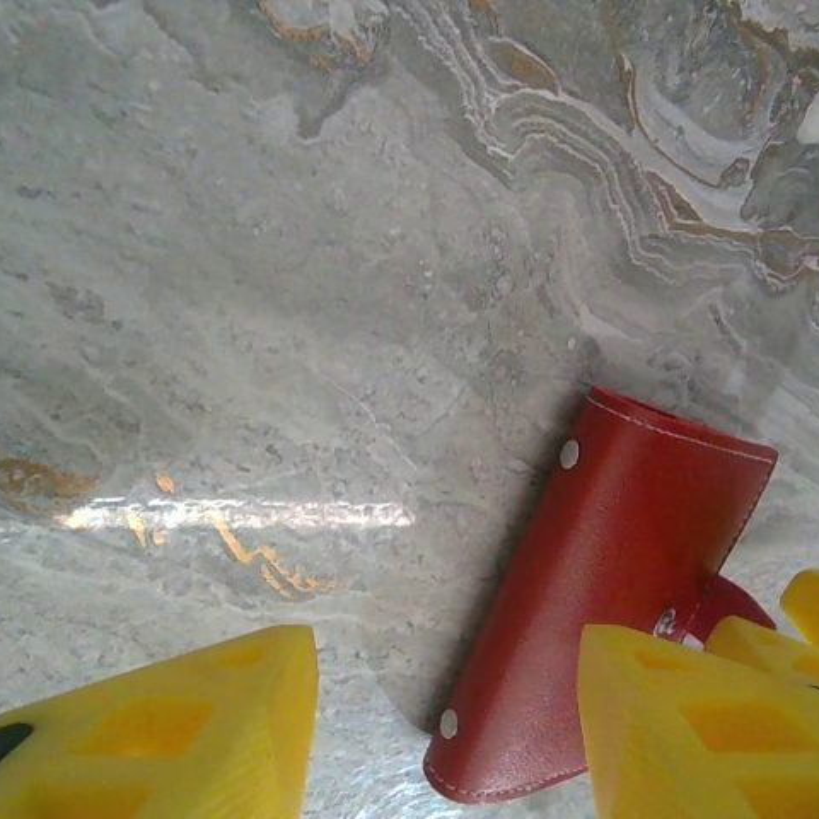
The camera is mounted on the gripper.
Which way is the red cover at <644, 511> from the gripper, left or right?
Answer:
Right.
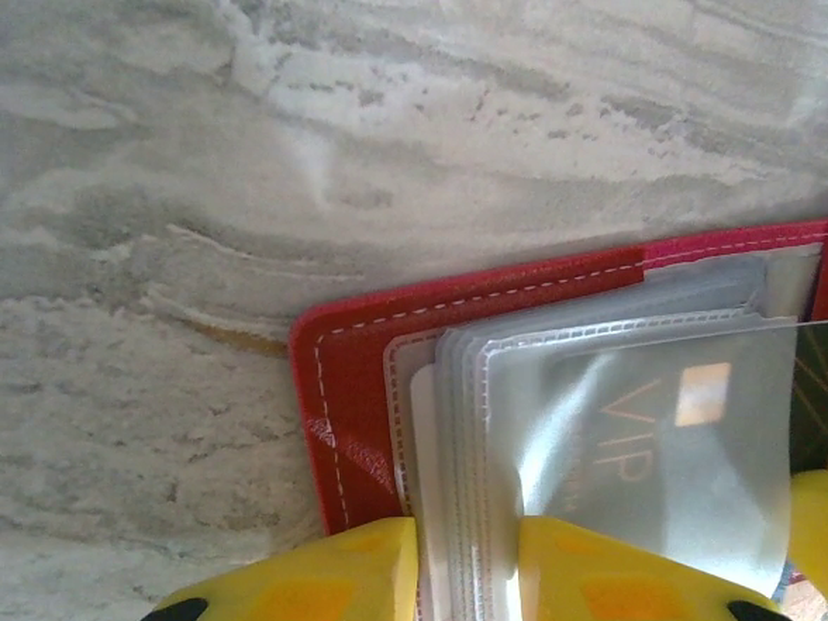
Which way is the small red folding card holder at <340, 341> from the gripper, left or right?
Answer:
Left.
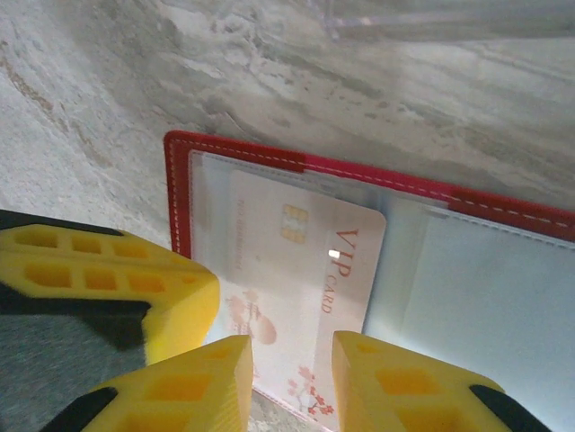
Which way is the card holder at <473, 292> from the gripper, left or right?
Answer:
Right.
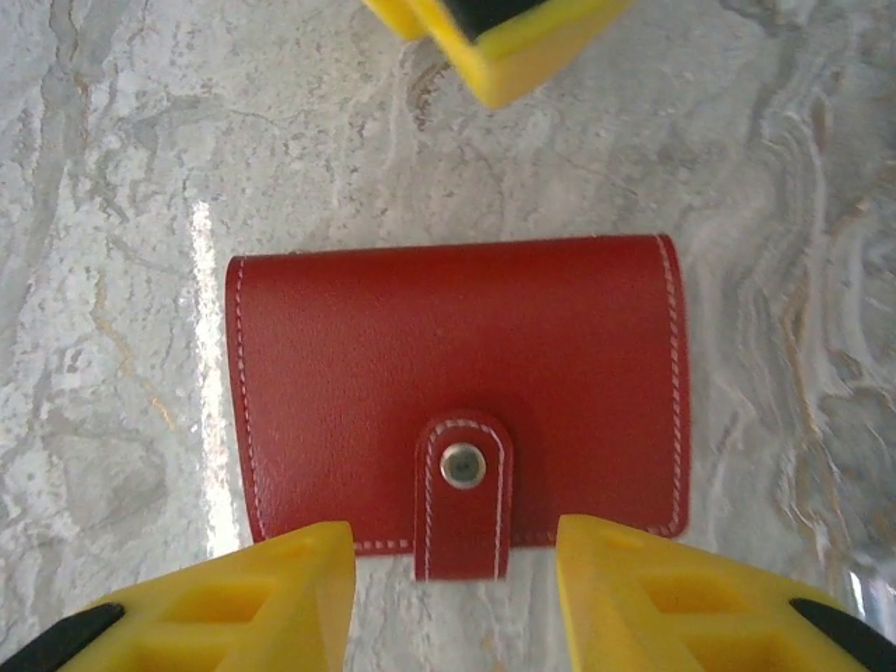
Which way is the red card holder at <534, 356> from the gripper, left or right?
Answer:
Right.
